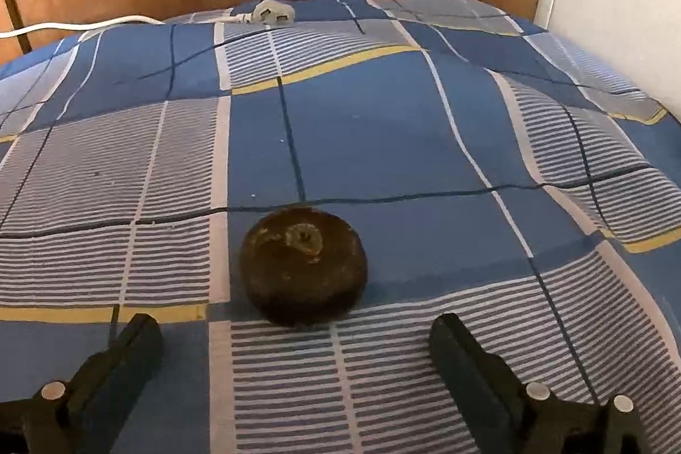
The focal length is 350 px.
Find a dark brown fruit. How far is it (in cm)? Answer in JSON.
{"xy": [304, 266], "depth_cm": 10.6}
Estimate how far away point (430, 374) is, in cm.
9.9
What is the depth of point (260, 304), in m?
0.11
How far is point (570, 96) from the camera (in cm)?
23.1
